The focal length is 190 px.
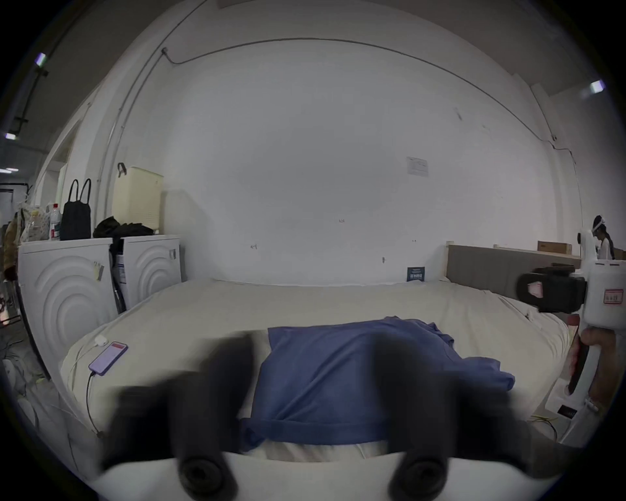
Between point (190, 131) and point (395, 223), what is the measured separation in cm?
202.8

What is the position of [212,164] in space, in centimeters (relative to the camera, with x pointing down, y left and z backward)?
(-71.9, 84.0, -128.1)

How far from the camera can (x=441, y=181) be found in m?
1.336

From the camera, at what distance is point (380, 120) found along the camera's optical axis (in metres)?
1.281

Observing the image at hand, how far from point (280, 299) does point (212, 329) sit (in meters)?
0.424

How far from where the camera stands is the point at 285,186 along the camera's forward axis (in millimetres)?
1310

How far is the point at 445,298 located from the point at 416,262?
1.798ft

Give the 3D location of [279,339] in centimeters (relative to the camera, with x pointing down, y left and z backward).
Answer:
(27.8, 10.5, -53.3)

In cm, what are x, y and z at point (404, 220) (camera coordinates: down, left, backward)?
(-25.0, -72.9, -135.7)

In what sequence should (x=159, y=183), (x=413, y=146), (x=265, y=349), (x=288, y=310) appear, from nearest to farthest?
(x=265, y=349) → (x=288, y=310) → (x=159, y=183) → (x=413, y=146)

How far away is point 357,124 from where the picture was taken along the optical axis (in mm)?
1281

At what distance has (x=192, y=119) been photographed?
1235 mm

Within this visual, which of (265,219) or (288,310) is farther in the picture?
(265,219)

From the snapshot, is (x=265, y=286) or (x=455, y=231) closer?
(x=265, y=286)

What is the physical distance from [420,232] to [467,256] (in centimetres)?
44.2

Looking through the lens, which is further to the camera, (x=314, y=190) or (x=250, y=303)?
(x=314, y=190)

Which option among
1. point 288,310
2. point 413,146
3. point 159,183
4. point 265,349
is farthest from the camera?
point 413,146

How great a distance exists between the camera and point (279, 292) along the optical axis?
107.6 cm

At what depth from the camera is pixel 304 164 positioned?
1.300 m

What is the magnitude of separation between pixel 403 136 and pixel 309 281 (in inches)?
58.15

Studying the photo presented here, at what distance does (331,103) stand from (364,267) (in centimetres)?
142.1

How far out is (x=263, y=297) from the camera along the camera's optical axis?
37.31 inches

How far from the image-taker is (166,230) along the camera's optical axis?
1313 mm
